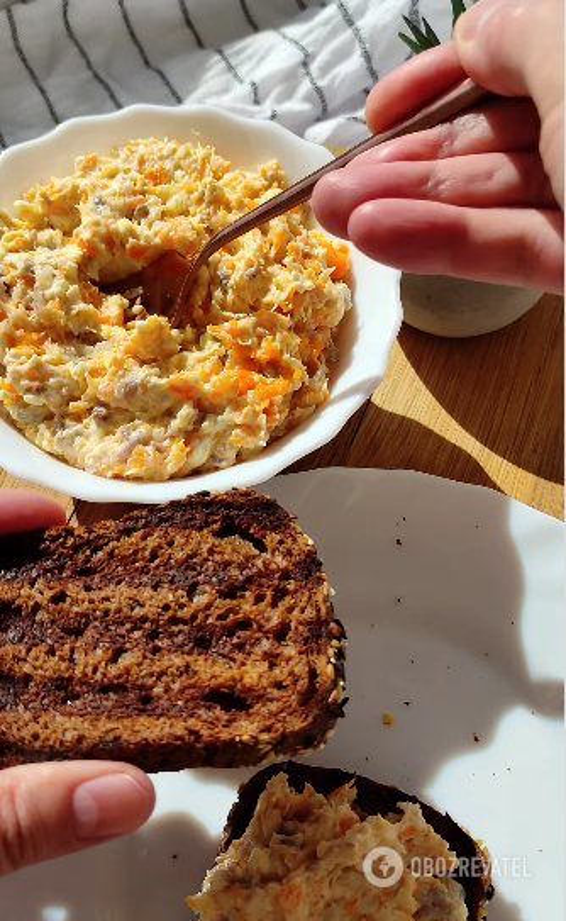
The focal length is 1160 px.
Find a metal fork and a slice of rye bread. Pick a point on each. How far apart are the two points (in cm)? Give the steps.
Metal fork: at (182, 277), depth ≈ 40.9 cm
Slice of rye bread: at (368, 806), depth ≈ 35.7 cm
Gap in the image plane ≈ 18.2 cm
Depth gap = 40.9 − 35.7 = 5.2 cm
Distance = √(gap in the image plane² + depth gap²) = √(18.2² + 5.2²) = 18.9 cm
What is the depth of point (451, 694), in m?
0.39
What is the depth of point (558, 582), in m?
0.39
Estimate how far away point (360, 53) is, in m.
0.52
